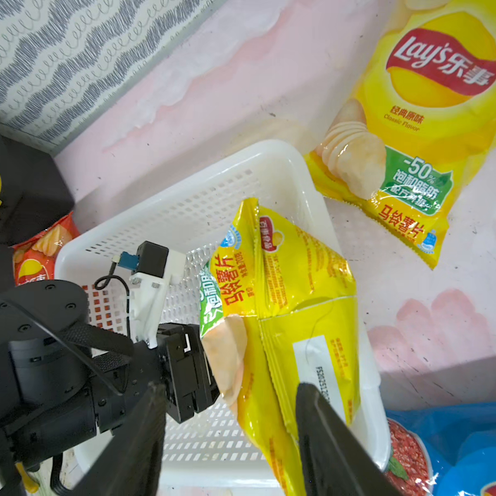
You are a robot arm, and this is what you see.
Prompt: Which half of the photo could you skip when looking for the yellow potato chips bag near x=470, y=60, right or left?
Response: left

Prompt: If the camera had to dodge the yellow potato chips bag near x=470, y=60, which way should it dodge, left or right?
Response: left

